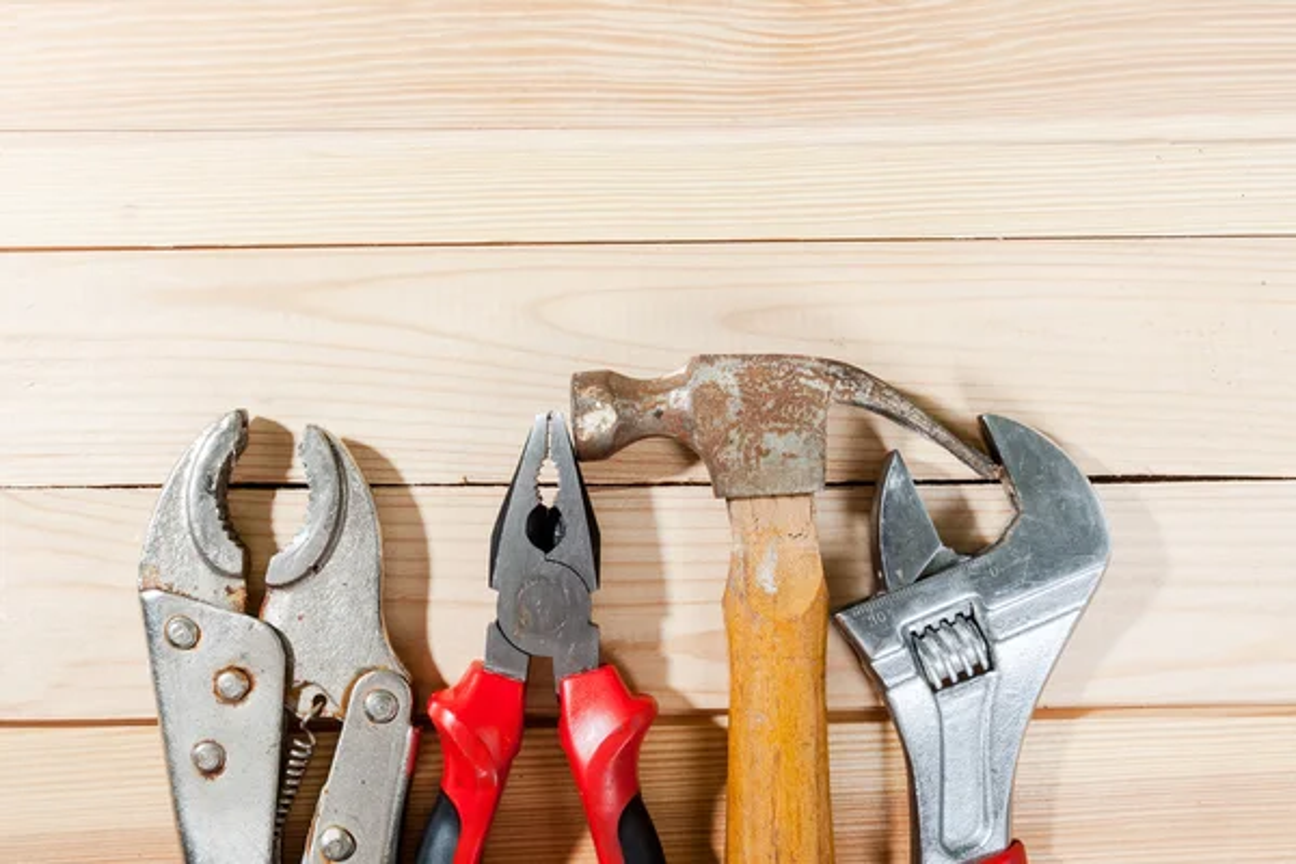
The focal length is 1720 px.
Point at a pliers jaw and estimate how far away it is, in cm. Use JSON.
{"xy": [545, 564], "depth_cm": 50.0}
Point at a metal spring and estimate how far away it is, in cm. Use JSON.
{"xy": [294, 772], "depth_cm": 51.2}
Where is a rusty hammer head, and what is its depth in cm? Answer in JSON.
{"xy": [746, 415], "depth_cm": 49.7}
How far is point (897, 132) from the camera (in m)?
0.54
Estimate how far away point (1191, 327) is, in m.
0.54
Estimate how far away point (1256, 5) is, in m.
0.55
